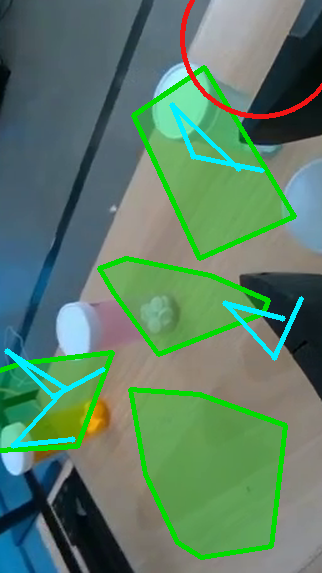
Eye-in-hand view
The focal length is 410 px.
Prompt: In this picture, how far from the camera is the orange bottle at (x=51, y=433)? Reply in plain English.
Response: I'd say 254 millimetres.

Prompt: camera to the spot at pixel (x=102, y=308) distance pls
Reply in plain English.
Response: Close to 199 millimetres.

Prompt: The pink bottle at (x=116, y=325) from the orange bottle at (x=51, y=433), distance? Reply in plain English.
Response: Roughly 97 millimetres in a straight line.

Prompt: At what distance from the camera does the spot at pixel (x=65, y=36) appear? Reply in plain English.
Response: The depth is 1908 millimetres.

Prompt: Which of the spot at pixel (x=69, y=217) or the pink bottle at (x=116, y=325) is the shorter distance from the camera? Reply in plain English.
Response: The pink bottle at (x=116, y=325) is the nearer one.

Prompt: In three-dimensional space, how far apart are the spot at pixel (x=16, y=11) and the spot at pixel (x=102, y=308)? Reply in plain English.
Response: It's about 2685 millimetres.

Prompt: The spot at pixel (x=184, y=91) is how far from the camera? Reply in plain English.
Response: 132 millimetres from the camera.

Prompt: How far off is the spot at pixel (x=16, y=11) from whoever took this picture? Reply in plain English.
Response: The camera is 2204 millimetres from the spot at pixel (x=16, y=11).

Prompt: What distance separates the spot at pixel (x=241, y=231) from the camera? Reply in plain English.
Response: It's 194 millimetres away.

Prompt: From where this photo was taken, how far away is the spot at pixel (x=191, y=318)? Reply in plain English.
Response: 221 millimetres from the camera.

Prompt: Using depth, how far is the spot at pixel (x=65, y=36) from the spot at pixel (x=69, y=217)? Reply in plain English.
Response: About 902 millimetres, straight-line.

